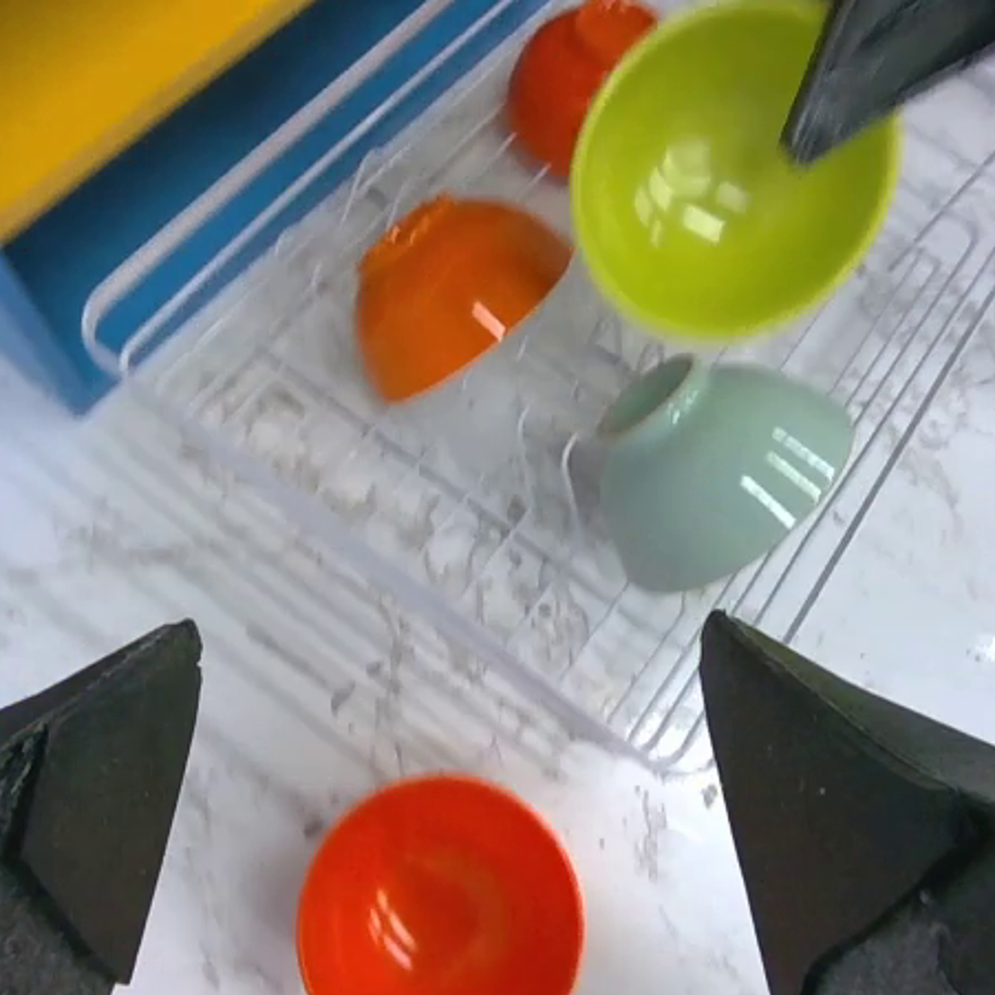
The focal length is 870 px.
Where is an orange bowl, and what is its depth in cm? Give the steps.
Location: (442, 903)
Edges: (298, 917), (581, 917)
Apparent span = 581 - 298 = 283 px
True span ≈ 11.1 cm
Distance from the camera = focal length × true span / apparent span = 870 × 11.1 / 283 = 34.1 cm
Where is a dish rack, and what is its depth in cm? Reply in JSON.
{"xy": [486, 546], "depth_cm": 45.0}
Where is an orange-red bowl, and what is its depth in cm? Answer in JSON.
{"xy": [574, 49], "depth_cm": 47.5}
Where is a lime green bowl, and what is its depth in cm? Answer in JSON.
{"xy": [707, 237], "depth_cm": 31.8}
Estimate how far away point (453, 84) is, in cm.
55.7
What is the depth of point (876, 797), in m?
0.086
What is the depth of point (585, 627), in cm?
44.0
